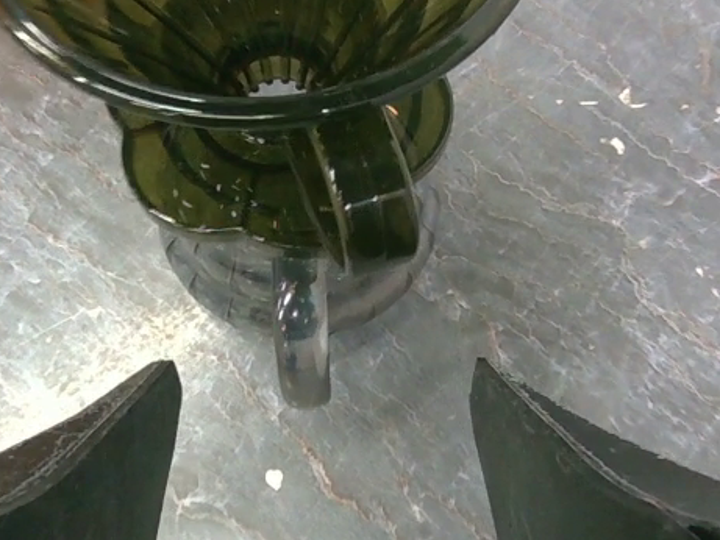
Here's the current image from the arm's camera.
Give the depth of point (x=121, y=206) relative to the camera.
28.3 centimeters
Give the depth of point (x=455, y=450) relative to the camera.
25.9 centimeters
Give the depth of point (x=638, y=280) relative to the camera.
28.3 centimeters
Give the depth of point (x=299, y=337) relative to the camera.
19.3 centimeters
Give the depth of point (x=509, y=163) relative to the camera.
29.7 centimeters
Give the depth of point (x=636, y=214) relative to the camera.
29.2 centimeters
